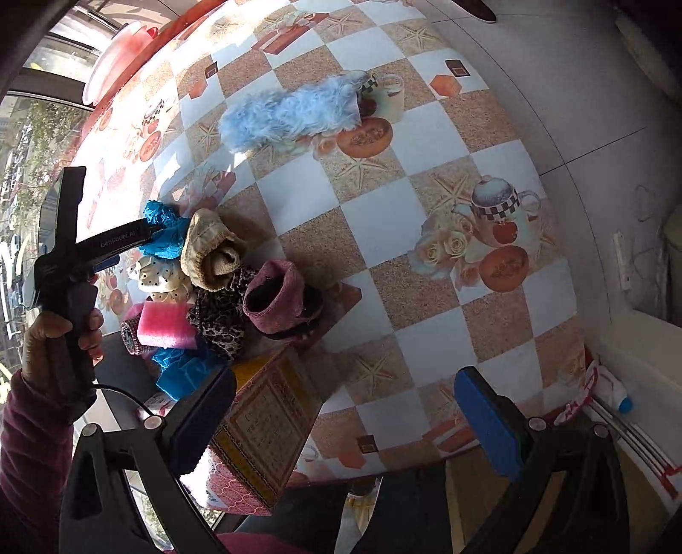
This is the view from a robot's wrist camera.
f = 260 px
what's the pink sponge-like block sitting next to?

it's in the pile of bunched-up fabric items, right next to some bright blue fabric and a leopard print piece.

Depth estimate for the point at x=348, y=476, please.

26.9 centimeters.

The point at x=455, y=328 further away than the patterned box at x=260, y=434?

Yep.

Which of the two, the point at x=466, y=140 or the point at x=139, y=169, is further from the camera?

The point at x=139, y=169.

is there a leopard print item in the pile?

yes, there is

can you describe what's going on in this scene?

a table with a checkered cloth showing starfish, cups and flowers has a pile of colorful fabric items on it, plus a fluffy light blue thing lying apart from them. a hand on the left is holding a black gripper-like device over the pile, and a patterned box is near the table's edge. there's a window on the left and a tiled floor on the right.

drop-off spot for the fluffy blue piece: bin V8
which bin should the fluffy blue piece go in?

bin V8

